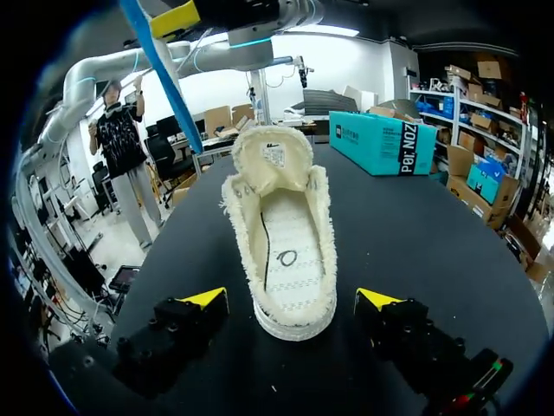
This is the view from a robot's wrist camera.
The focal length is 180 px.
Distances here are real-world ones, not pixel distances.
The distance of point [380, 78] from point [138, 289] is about 4.04 meters.
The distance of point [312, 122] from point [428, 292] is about 1.55 meters.
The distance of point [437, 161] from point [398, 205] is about 2.65 meters.
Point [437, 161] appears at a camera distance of 1.89 meters.
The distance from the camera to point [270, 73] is 2.18 meters.
